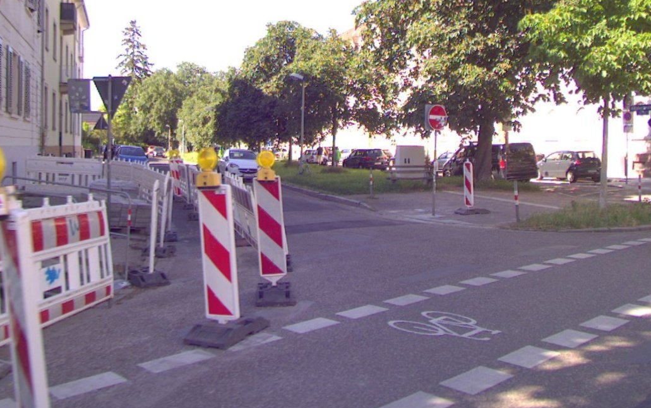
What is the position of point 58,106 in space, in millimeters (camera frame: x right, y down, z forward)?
(-13992, -4856, 31531)

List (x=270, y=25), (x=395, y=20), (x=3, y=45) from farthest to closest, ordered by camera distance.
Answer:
(x=270, y=25)
(x=395, y=20)
(x=3, y=45)

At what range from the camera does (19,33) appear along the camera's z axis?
56.2ft

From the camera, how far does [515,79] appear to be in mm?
21334

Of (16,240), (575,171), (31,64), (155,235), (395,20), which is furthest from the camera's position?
(575,171)

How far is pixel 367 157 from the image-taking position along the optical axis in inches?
1627

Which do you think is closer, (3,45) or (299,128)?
(3,45)

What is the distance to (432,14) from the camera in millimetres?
22709

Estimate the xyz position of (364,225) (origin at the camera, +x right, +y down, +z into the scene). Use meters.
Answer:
(0.76, 0.40, 12.67)

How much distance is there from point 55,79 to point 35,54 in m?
10.2

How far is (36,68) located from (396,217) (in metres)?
16.0

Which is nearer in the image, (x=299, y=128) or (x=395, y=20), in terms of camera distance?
(x=395, y=20)

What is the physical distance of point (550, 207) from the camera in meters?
16.4

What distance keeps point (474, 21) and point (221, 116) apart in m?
29.8

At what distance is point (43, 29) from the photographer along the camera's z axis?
24146 mm

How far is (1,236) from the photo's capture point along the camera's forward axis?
4.64 meters

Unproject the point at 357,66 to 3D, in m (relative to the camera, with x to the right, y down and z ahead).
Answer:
(1.54, -6.41, 30.21)

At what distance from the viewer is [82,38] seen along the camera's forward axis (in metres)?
48.7

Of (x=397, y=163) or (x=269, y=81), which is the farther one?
(x=269, y=81)

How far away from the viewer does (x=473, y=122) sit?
69.5 feet

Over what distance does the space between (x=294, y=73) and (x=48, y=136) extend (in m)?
11.6

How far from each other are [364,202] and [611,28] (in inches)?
292

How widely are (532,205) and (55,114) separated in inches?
918
